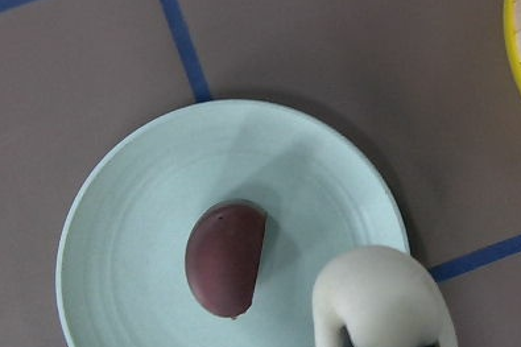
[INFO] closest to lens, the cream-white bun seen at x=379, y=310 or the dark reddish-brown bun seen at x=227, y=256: the cream-white bun
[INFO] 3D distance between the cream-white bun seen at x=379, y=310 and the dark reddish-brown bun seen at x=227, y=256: 18.9 cm
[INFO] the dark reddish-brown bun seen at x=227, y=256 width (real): 4.1 cm
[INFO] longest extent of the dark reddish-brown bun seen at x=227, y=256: 6.1 cm
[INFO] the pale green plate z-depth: 35.9 cm
